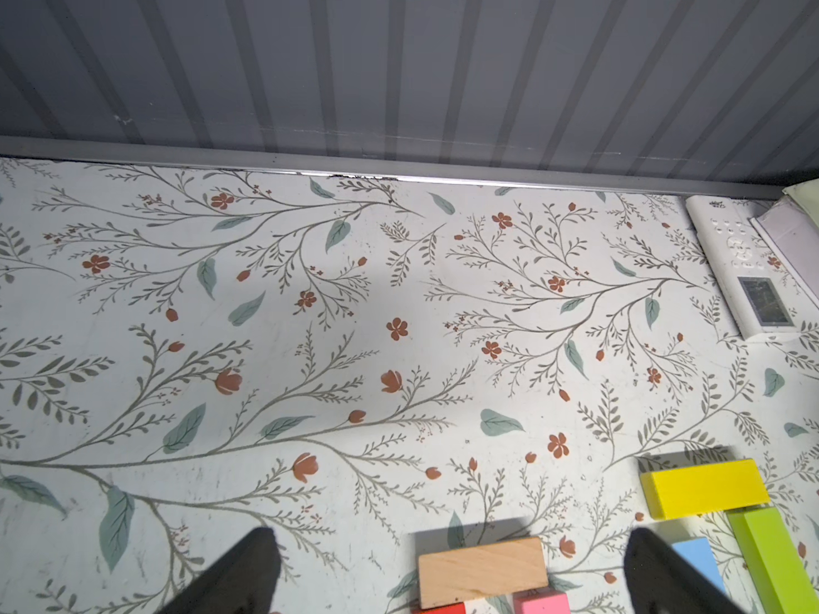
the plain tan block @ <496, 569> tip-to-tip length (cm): 7.4
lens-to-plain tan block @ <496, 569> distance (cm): 21.8
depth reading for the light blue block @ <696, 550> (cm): 24.3
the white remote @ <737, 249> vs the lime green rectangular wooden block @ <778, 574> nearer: lime green rectangular wooden block
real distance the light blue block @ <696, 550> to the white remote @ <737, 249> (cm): 27.5
